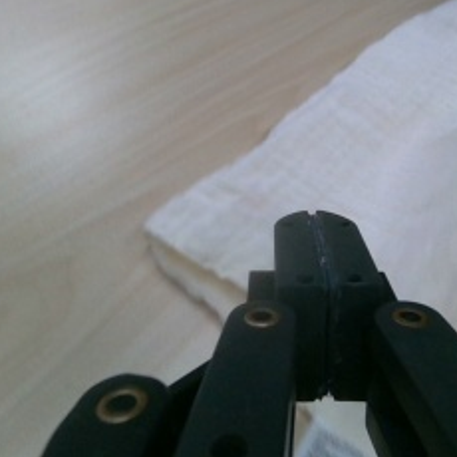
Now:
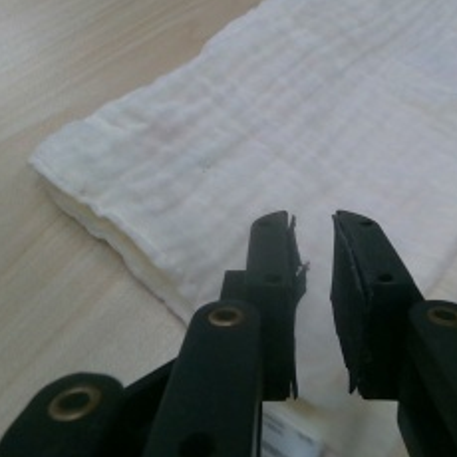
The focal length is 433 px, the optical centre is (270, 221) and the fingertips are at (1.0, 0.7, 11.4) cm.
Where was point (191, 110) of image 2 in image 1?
[272, 181]
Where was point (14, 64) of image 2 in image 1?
[112, 150]
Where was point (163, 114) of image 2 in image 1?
[251, 186]
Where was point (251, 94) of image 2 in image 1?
[315, 165]
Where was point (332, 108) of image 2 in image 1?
[379, 171]
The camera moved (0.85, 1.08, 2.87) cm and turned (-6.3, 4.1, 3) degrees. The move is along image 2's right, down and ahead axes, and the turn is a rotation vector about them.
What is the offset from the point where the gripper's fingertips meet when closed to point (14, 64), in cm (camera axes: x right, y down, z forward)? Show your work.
In image 1: (112, 150)
Lens distortion: small
Without the rotation = (112, 150) rotated by (6.3, -4.1, -3) degrees = (67, 107)
Parallax in x = 67 - 14 = 53 px
Pixels from centre = 67 - 270 = -203 px
Depth = (focal length * move right - pixels from centre * move ahead) / parallax = (433 * 0.85 - (-203) * 2.87) / 53 = (368.05 - (-582.61)) / 53 = 950.66 / 53 = 17.9 cm
Right of the camera = (x - centre x) * depth / focal length = (14 - 270) * 17.9 / 433 = -10.6 cm
Down from the camera = (y - centre y) * depth / focal length = (64 - 221) * 17.9 / 433 = -6.5 cm
Offset = (right, down, depth) - fingertips = (-10.6, -6.5, 17.9) - (1.0, 0.7, 11.4) = (-11.6, -7.2, 6.5) cm
Is that point where the fingertips would close? no
